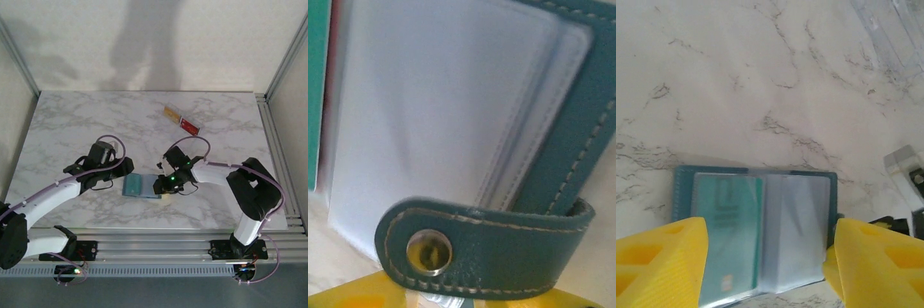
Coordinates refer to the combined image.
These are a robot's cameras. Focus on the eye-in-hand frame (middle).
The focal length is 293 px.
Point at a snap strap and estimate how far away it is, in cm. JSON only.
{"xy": [504, 241], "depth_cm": 5.9}
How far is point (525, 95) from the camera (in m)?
0.071
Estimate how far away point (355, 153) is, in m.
0.107
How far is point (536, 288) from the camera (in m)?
0.065
